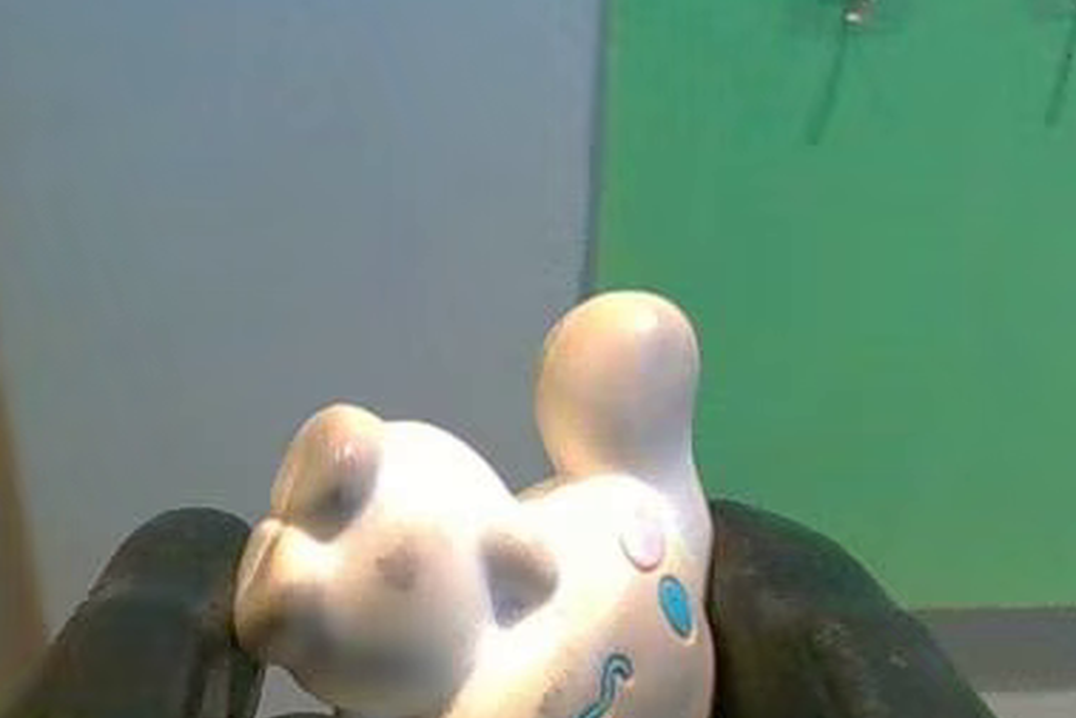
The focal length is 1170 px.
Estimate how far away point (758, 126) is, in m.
0.477
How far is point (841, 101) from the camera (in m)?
0.472
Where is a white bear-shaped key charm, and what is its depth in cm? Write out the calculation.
Location: (493, 633)
Opposite edges: (238, 585), (704, 611)
Apparent size = √((704 − 238)² + (611 − 585)²) = 467 px
Actual size ≈ 3.3 cm
Depth = focal length × actual size ÷ apparent size = 1170 × 3.3 ÷ 467 = 8.3 cm
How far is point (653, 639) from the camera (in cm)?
7.8
